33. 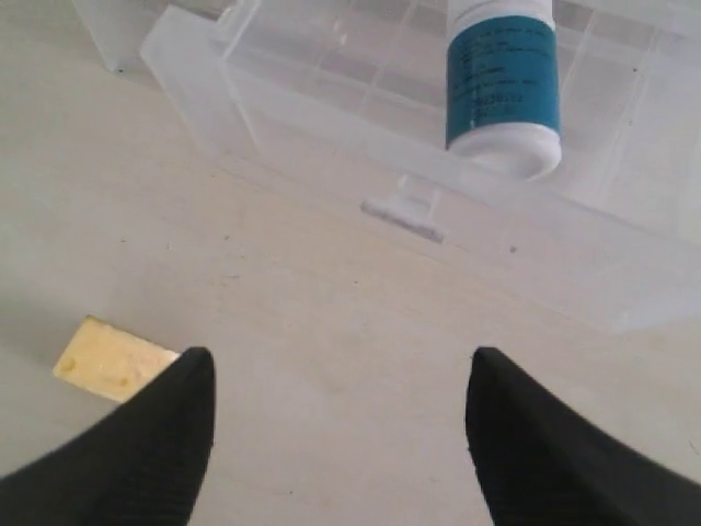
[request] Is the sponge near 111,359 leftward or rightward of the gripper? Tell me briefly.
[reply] The sponge near 111,359? left.
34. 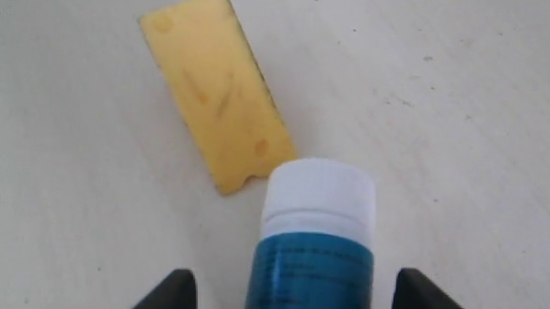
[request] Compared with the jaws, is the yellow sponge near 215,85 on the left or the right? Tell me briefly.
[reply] From what I can see, left.
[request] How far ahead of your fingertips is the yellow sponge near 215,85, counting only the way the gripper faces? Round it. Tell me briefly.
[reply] About 3 inches along the axis.
